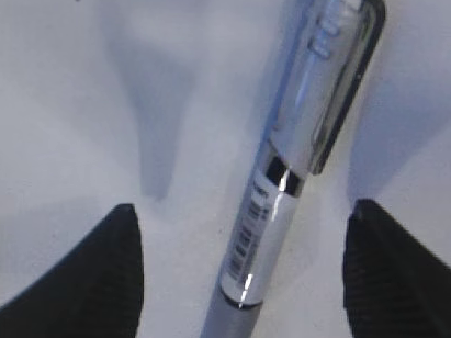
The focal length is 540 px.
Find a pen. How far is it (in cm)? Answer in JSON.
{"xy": [344, 18], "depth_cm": 10.6}
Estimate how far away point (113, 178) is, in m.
0.133
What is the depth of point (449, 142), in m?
0.124
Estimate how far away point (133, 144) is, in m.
0.129
